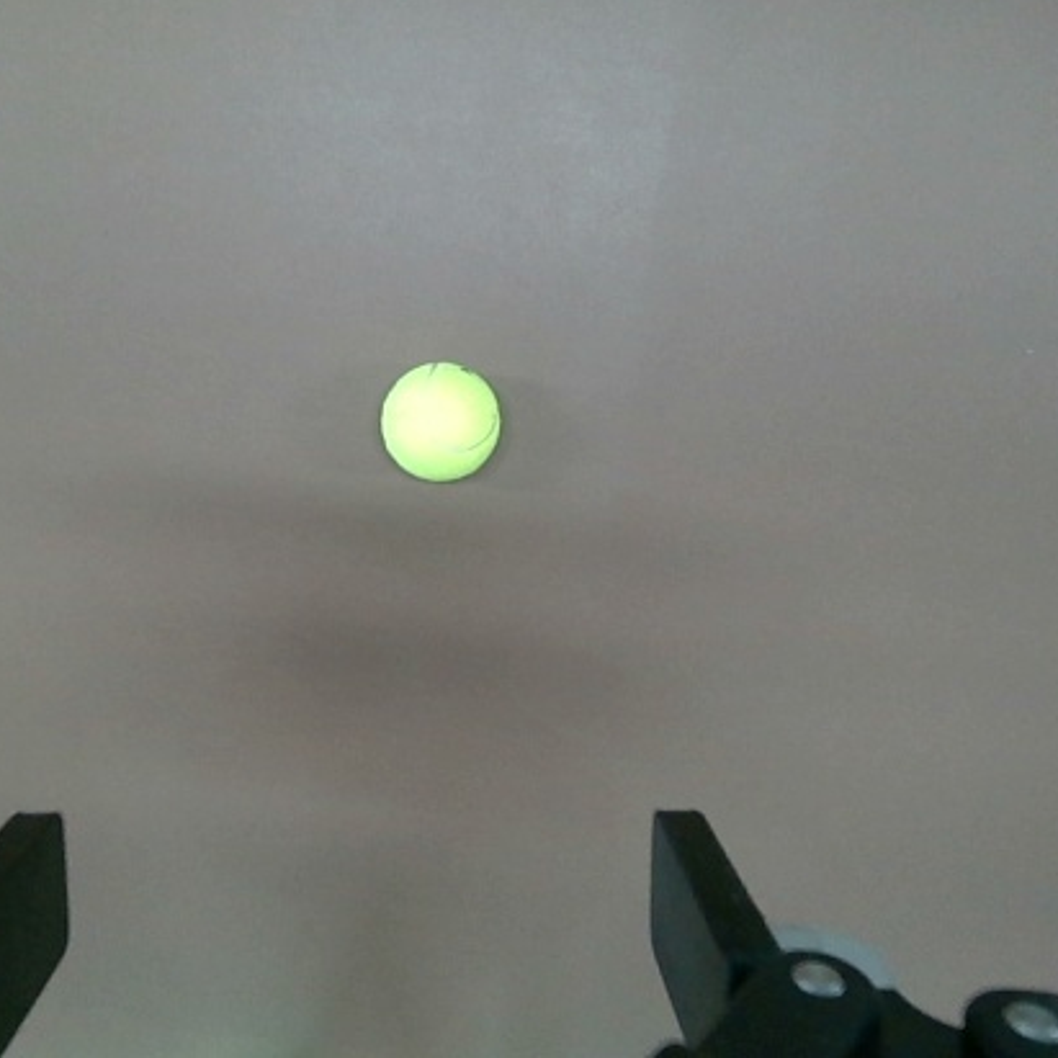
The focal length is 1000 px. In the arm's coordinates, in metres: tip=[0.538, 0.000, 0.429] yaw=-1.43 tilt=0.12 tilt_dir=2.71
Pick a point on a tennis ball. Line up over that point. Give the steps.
Tennis ball: pixel (444, 426)
Where the gripper would land: (453, 429)
Error right in the image ≈ -0.005 m
Error up in the image ≈ 0.002 m
Image right, in the arm's axes = (cos(yaw), sin(yaw)) = (cos(-1.43), sin(-1.43)) = (0.140, -0.990)
Image up, in the arm's axes = (-sin(yaw), cos(yaw)) = (0.990, 0.140)
Move = error right × image right + error up × image up = -0.005 × (0.140, -0.990) + 0.002 × (0.990, 0.140) = (0.001, 0.005) m
Target = tip + move = (0.538, 0.000) + (0.001, 0.005) = (0.539, 0.005) m
Length of the move = √(0.001² + 0.005²) = 0.005 m
Lined up to begin with (within 0.02 m)? 0.005 < 0.02, so yes
